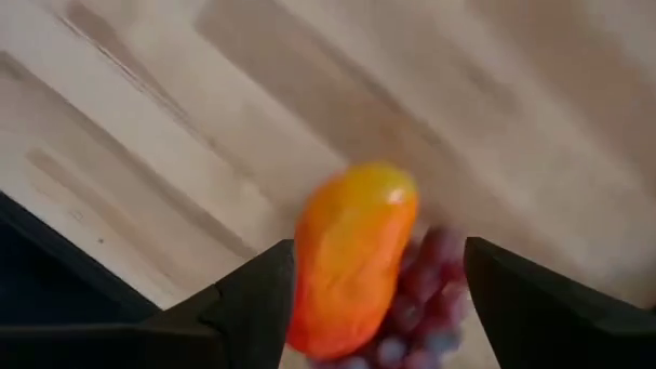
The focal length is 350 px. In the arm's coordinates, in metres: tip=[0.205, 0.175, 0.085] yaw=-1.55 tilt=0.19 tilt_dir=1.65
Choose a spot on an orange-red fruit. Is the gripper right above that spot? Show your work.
Orange-red fruit: pixel (348, 257)
Going straight down, the gripper lands at: (398, 198)
Offset right in the image ≈ -0.018 m
Offset up in the image ≈ -0.023 m
Image right, in the arm's axes = (cos(yaw), sin(yaw)) = (cos(-1.55), sin(-1.55)) = (0.021, -1.000)
Image up, in the arm's axes = (-sin(yaw), cos(yaw)) = (1.000, 0.021)
Move = offset right × image right + offset up × image up = -0.018 × (0.021, -1.000) + (-0.023) × (1.000, 0.021) = (-0.023, 0.018) m
Goal = tip + move = (0.205, 0.175) + (-0.023, 0.018) = (0.182, 0.193) m
Length of the move = √((-0.023)² + 0.018²) = 0.029 m
Lined up (within 0.02 m)? 0.029 ≥ 0.02, so no
